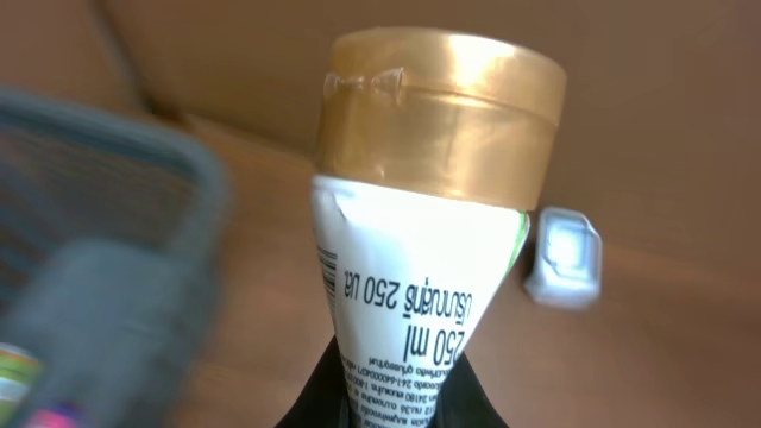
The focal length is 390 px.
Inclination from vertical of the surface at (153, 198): 4 deg
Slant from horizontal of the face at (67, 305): 0 deg
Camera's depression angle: 58 deg
